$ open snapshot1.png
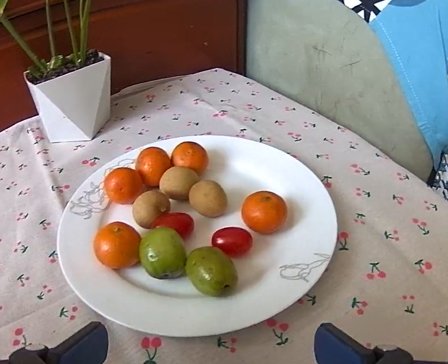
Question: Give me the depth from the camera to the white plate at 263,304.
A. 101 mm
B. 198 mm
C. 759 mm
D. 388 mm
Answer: B

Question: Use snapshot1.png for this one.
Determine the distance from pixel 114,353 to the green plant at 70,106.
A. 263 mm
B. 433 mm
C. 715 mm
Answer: A

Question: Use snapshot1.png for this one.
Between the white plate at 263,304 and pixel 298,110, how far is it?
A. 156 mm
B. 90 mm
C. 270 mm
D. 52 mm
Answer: C

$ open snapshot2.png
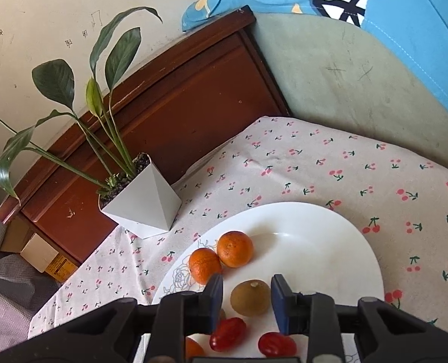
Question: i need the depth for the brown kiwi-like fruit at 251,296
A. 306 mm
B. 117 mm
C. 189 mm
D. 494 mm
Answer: C

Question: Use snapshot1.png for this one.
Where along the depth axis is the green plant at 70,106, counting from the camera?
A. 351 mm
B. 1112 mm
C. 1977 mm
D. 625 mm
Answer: A

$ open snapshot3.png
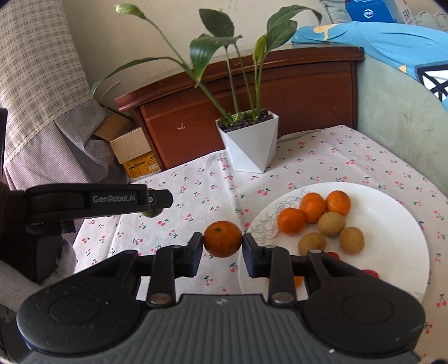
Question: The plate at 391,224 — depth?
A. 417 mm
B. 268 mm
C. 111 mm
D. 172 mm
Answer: D

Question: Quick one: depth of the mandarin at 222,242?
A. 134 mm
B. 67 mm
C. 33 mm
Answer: A

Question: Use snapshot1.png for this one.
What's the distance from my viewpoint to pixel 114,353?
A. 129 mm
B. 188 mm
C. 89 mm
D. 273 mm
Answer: B

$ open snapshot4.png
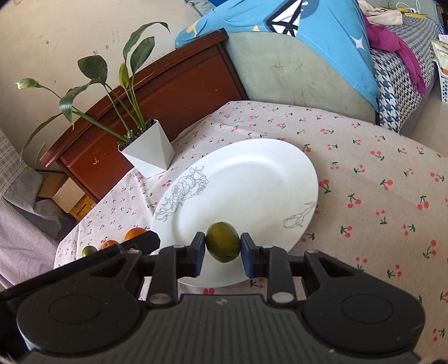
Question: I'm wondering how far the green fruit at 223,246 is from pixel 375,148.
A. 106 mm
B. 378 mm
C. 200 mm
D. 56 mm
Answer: C

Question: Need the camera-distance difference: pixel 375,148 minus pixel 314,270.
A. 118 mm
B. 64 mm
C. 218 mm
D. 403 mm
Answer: A

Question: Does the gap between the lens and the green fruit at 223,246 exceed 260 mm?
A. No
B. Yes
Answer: A

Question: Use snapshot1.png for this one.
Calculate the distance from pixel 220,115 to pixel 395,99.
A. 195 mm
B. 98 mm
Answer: A

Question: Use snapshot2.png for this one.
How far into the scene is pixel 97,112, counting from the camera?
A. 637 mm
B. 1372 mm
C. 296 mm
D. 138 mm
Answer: C

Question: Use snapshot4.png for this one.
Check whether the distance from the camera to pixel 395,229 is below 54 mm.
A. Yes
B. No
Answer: B

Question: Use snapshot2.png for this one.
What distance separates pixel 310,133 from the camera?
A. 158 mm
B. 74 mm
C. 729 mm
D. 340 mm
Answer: D

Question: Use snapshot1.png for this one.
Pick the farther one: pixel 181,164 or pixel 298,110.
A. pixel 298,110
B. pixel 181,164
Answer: A

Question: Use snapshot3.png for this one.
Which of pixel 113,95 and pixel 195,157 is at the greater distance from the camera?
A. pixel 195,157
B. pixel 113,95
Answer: B

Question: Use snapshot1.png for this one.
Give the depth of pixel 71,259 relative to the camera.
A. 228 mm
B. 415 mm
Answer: A

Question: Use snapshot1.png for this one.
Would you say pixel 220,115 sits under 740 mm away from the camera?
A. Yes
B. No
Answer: A

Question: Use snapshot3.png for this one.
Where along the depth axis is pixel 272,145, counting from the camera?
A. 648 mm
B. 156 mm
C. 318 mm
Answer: C

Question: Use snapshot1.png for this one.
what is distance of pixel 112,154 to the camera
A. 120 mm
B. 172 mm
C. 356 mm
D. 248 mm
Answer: C

